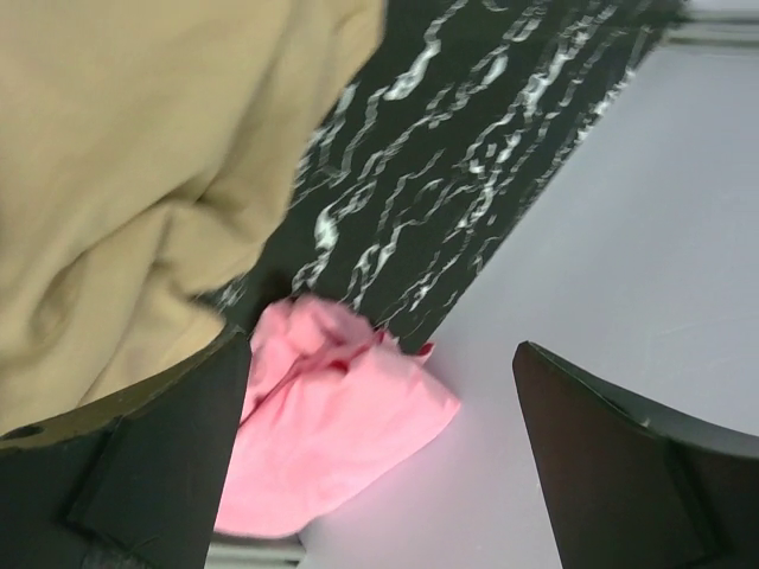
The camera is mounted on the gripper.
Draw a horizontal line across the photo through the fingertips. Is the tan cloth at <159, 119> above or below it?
Above.
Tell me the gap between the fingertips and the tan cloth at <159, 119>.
About 17.0 cm.
